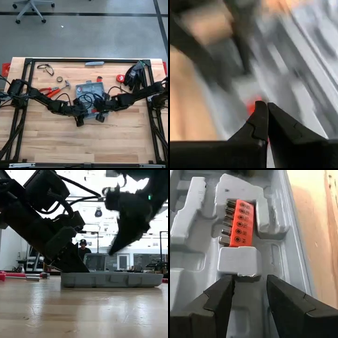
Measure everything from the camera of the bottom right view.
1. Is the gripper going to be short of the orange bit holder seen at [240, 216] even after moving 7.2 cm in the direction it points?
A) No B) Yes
A
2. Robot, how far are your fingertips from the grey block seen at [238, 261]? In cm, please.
1.7 cm
